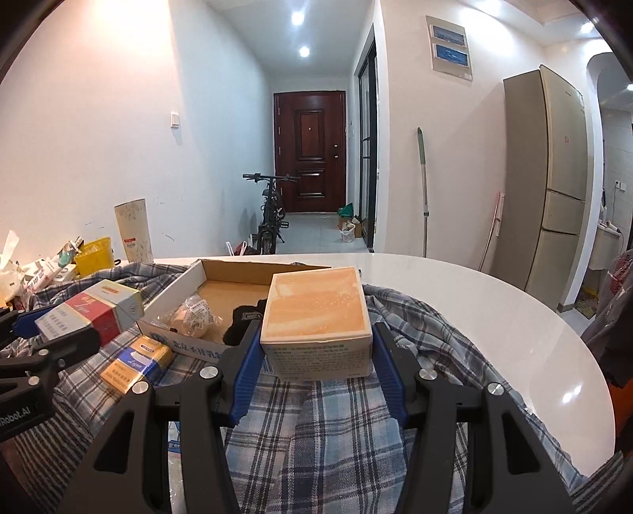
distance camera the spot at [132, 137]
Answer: 0.76 m
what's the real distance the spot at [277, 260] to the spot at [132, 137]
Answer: 0.97 m
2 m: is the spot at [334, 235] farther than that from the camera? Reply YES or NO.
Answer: YES
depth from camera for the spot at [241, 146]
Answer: 2.27 m
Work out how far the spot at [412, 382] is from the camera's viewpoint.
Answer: 0.07 m
